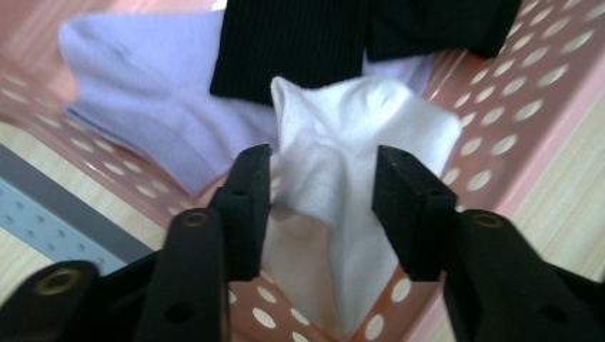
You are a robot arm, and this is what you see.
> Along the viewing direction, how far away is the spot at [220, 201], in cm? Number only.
7.5
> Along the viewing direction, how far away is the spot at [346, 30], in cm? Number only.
15.0
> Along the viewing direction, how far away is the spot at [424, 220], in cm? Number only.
7.3
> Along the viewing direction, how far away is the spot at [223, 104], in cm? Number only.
15.5
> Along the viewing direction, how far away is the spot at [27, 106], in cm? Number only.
11.7
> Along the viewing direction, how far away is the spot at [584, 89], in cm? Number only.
9.4
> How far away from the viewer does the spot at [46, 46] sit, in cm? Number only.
15.0
